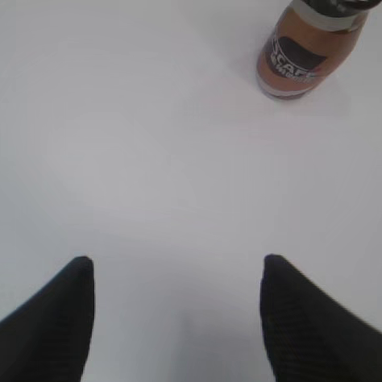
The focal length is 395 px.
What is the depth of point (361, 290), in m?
0.332
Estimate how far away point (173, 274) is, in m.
0.326
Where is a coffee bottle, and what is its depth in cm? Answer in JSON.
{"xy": [310, 50], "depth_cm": 26.6}
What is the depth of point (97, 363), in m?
0.317
